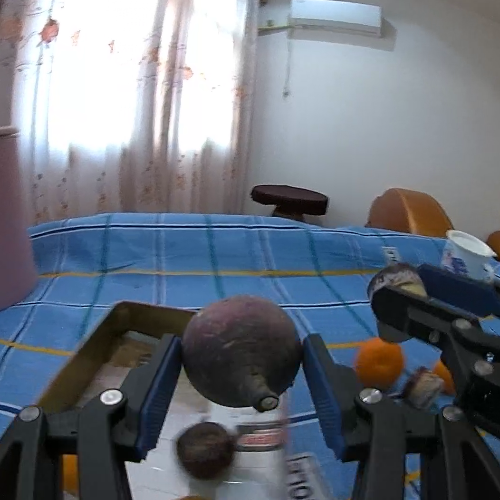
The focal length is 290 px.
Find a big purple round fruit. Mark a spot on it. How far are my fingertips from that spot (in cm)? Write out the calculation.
Where the fingertips would meet: pixel (240, 342), depth ≈ 13.1 cm
Big purple round fruit: pixel (243, 354), depth ≈ 10.0 cm
Forward = object depth - fingertip depth = 10.0 - 13.1 = -3.1 cm
Right of the fingertips ≈ 0.1 cm
Down from the fingertips ≈ -0.4 cm
Straight-line distance = sqrt(forward^2 + right^2 + down^2) = sqrt((-3.1)^2 + 0.1^2 + (-0.4)^2) = 3.1 cm
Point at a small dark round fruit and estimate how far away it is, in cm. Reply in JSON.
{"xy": [206, 449], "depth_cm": 14.4}
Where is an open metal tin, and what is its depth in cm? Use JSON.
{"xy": [93, 346], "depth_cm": 20.0}
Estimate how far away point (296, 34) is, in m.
1.98
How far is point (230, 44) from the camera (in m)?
1.71
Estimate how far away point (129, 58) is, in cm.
101.0
